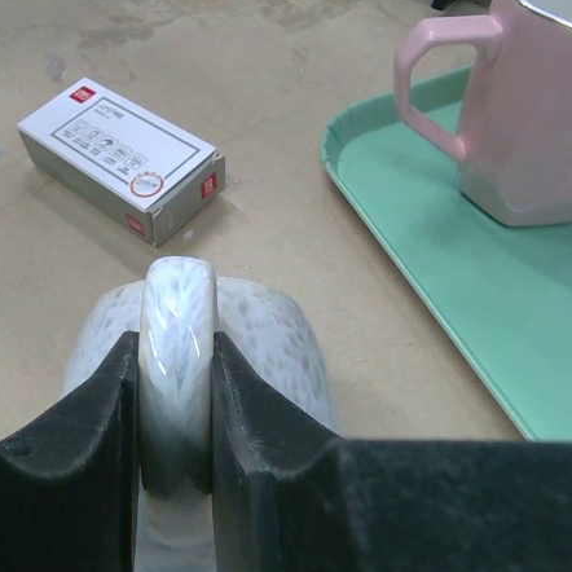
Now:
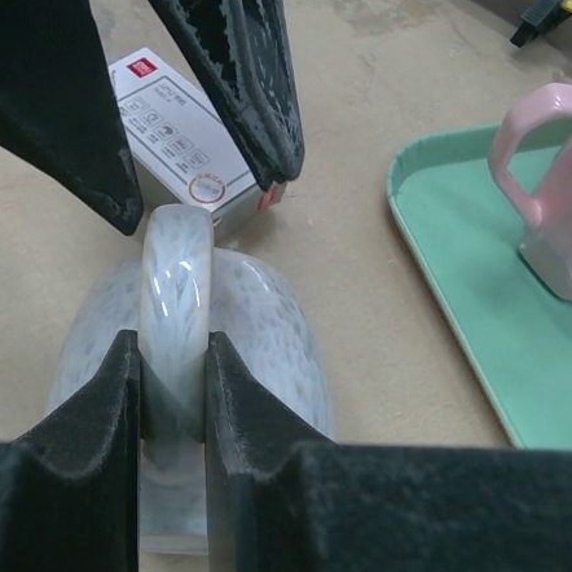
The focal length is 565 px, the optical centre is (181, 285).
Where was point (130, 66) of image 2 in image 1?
[71, 96]
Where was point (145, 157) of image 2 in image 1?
[89, 168]
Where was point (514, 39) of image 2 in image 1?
[435, 4]
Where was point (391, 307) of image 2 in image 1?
[343, 264]
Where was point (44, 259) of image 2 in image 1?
[16, 278]
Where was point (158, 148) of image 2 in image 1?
[100, 158]
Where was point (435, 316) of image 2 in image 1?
[387, 265]
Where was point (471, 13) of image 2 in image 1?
out of view
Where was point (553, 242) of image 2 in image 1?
[483, 173]
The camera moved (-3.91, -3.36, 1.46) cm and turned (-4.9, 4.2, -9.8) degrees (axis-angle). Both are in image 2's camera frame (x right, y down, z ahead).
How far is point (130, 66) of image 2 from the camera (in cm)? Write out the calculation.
Same point in image 1: (71, 96)
Lens distortion: small
With the camera's turn undone = (71, 96) rotated by (4.9, -4.2, 9.8) degrees = (63, 17)
Shift in x = 63 - 130 = -67 px
Pixels from centre = 63 - 181 = -118 px
Depth = (focal length * move right - pixels from centre * move ahead) / shift = (565 * (-3.91) - (-118) * 1.46) / (-67) = (-2209.15 - (-172.28)) / (-67) = -2036.87 / (-67) = 30.4 cm
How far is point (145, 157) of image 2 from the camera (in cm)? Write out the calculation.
Same point in image 1: (89, 168)
Lens distortion: small
With the camera's turn undone = (89, 168) rotated by (4.9, -4.2, 9.8) degrees = (70, 97)
Shift in x = 70 - 145 = -75 px
Pixels from centre = 70 - 181 = -111 px
Depth = (focal length * move right - pixels from centre * move ahead) / shift = (565 * (-3.91) - (-111) * 1.46) / (-75) = (-2209.15 - (-162.06)) / (-75) = -2047.09 / (-75) = 27.3 cm
